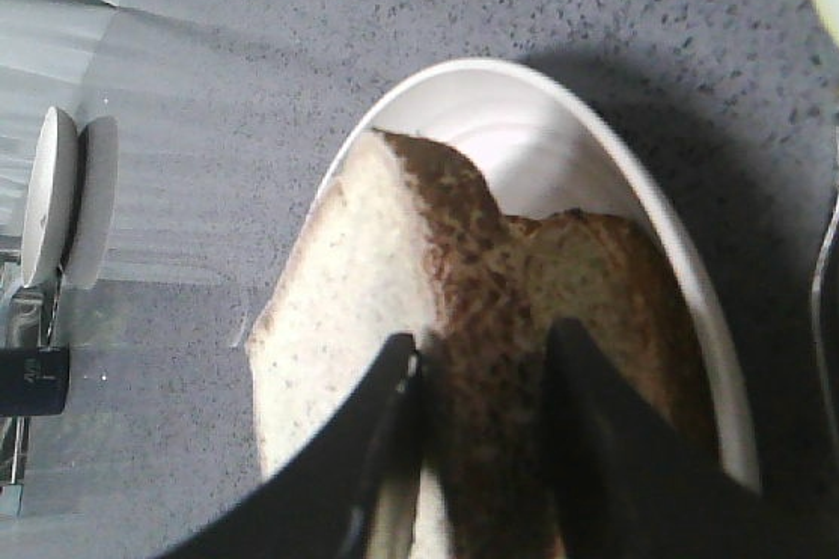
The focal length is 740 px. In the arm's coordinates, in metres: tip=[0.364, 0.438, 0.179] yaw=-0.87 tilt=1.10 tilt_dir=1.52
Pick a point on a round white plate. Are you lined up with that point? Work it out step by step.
Round white plate: pixel (547, 155)
Spot straight below the gripper: (678, 384)
Gap right in the picture ≈ -0.042 m
Gap up in the picture ≈ 0.057 m
Picture right, in the arm's axes = (cos(yaw), sin(yaw)) = (cos(-0.87), sin(-0.87)) = (0.645, -0.764)
Picture up, in the arm's axes = (-sin(yaw), cos(yaw)) = (0.764, 0.645)
Move = gap right * picture right + gap up * picture up = -0.042 * (0.645, -0.764) + 0.057 * (0.764, 0.645) = (0.016, 0.069) m
Goal = tip + move = (0.364, 0.438) + (0.016, 0.069) = (0.380, 0.507) m
Distance to move = sqrt(0.016^2 + 0.069^2) = 0.071 m
Lined up (within 0.02 m)? 0.071 >= 0.02, so no
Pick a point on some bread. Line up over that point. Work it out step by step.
Bread: pixel (407, 246)
Spot straight below the gripper: (678, 384)
Gap right in the picture ≈ -0.016 m
Gap up in the picture ≈ 0.024 m
Picture right, in the arm's axes = (cos(yaw), sin(yaw)) = (cos(-0.87), sin(-0.87)) = (0.645, -0.764)
Picture up, in the arm's axes = (-sin(yaw), cos(yaw)) = (0.764, 0.645)
Move = gap right * picture right + gap up * picture up = -0.016 * (0.645, -0.764) + 0.024 * (0.764, 0.645) = (0.008, 0.028) m
Goal = tip + move = (0.364, 0.438) + (0.008, 0.028) = (0.372, 0.466) m
Distance to move = sqrt(0.008^2 + 0.028^2) = 0.029 m
Lined up already (within 0.02 m)? 0.029 >= 0.02, so no
